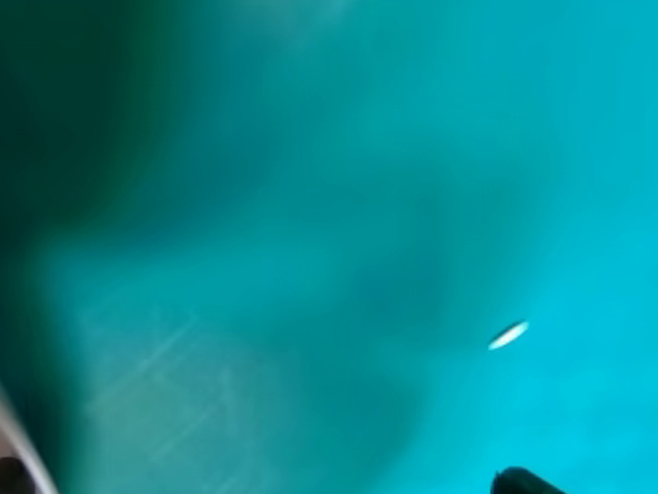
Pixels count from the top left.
Can you tell how far the point at (596, 82) is from the camera?
A. 20.3 cm
B. 14.0 cm
C. 9.6 cm
C
Is it the case that the point at (347, 345) lies farther from the camera than the point at (198, 34)?
A. No
B. Yes
B
How far off is the point at (354, 30) from the point at (198, 34)?
2.1 cm
How far does the point at (113, 255) lie from the point of view of this shot?
A. 14.0 cm
B. 8.3 cm
B
